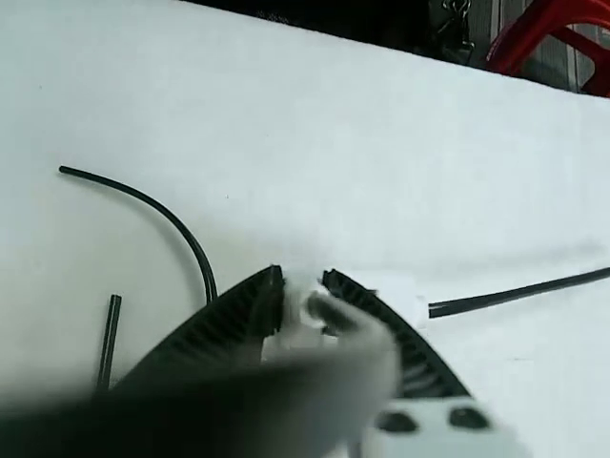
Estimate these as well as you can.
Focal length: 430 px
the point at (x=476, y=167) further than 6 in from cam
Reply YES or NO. YES
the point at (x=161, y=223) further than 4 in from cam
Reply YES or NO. YES
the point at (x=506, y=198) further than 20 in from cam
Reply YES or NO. NO
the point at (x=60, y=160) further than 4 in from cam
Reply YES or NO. YES
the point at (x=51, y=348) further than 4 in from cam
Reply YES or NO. YES
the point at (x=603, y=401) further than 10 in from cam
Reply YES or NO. NO
